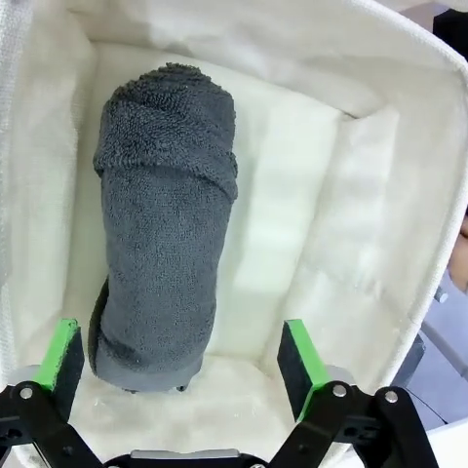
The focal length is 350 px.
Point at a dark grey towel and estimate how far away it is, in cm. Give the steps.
Location: (163, 224)
Edges: (104, 226), (226, 229)
Apparent size = √((226 − 104)² + (229 − 226)²) = 122 px
Physical size ≈ 6.8 cm
Depth = focal length × physical size ÷ apparent size = 350 × 6.8 ÷ 122 = 19.5 cm
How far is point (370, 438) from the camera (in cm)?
8.6
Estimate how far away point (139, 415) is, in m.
0.234
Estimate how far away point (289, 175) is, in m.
0.248
